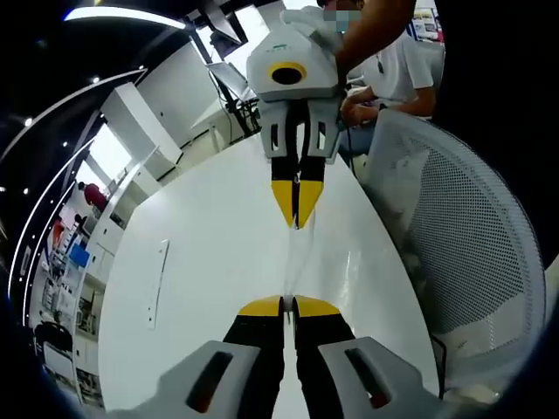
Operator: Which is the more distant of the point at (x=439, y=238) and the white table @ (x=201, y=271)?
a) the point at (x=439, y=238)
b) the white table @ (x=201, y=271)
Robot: b
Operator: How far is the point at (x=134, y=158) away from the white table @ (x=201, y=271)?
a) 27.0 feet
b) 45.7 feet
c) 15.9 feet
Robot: c
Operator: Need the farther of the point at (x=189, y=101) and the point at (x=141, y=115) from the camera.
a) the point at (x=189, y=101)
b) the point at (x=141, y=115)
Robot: a
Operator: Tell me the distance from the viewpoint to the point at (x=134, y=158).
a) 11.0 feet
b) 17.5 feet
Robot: a
